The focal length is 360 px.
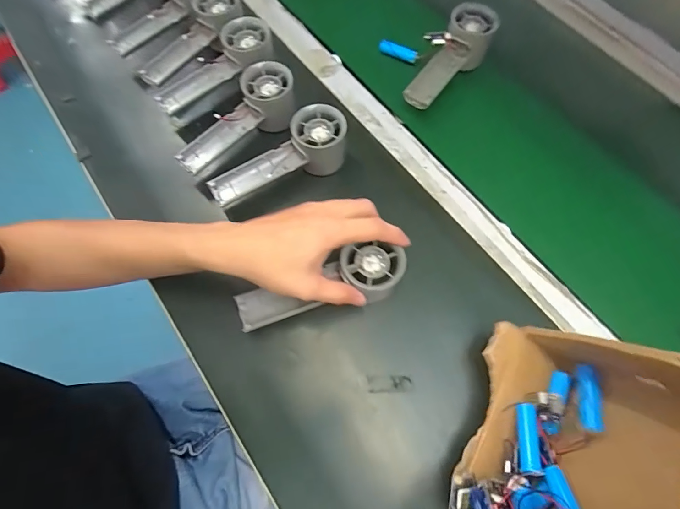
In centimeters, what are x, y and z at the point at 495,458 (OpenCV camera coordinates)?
(12.6, 16.5, 29.5)

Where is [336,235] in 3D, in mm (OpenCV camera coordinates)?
(-3, -16, 295)

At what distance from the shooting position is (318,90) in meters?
0.46

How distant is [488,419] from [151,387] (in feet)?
1.35

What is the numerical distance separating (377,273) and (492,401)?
0.473ft

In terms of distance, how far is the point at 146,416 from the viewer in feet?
1.52

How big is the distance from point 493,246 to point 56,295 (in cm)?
53.5

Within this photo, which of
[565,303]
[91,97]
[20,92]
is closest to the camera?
[565,303]

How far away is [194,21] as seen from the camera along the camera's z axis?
1.527 feet

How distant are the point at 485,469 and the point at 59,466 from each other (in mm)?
475

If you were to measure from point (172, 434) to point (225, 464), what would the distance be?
3.40 inches

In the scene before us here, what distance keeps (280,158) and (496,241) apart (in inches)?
9.88

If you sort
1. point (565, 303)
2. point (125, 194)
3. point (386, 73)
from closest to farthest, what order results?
1. point (565, 303)
2. point (125, 194)
3. point (386, 73)

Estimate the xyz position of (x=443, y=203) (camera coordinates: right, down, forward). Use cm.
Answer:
(11.8, -5.8, 41.5)

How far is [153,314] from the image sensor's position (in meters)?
0.50

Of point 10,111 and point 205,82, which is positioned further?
point 10,111

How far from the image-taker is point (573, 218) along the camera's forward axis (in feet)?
4.00

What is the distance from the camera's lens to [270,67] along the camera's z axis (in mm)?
409

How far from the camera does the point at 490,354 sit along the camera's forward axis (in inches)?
12.21

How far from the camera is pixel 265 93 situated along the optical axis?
411 millimetres

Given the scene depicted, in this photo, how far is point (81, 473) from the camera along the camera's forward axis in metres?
0.43

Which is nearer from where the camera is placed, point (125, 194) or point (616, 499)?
point (616, 499)

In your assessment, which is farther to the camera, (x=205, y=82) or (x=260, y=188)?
(x=205, y=82)
